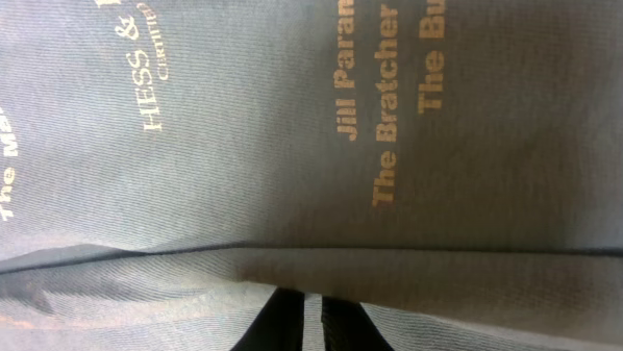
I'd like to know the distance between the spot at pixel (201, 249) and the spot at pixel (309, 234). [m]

Approx. 0.037 m

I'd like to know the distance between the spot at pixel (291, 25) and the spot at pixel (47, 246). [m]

Approx. 0.120 m

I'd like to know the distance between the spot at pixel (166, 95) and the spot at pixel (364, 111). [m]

Approx. 0.055 m

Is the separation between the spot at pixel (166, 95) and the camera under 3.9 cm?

No

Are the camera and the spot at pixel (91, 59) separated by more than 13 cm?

No

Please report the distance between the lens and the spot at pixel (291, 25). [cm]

Approx. 7.7 cm

